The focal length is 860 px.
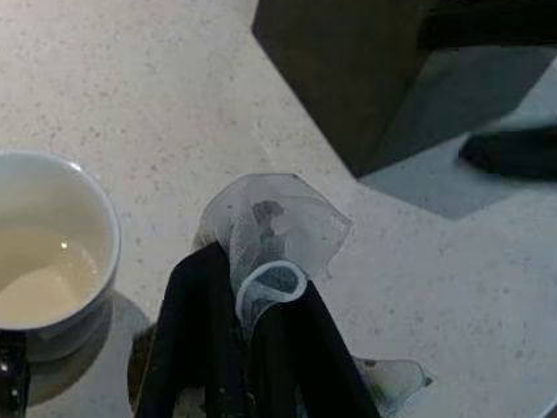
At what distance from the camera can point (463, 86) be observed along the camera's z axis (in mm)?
499

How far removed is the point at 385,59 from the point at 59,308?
212 mm

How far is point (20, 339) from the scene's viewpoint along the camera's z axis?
0.351 metres

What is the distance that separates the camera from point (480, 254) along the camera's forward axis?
0.531m

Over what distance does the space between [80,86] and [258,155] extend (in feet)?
0.385

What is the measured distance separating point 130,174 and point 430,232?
18.2 cm

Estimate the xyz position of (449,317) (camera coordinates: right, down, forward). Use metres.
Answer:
(0.096, 0.063, 0.503)

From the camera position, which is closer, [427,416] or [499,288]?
[427,416]

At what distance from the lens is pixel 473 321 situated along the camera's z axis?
505 millimetres

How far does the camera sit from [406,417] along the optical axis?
0.464 metres

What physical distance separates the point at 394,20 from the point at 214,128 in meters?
0.134

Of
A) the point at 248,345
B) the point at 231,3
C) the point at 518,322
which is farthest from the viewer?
the point at 231,3

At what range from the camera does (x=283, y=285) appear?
114 mm

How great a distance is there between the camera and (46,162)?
1.264 ft

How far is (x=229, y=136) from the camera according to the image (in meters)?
0.533

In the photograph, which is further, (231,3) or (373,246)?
(231,3)

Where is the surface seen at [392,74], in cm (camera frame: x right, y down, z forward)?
(5.6, -6.8, 46.6)
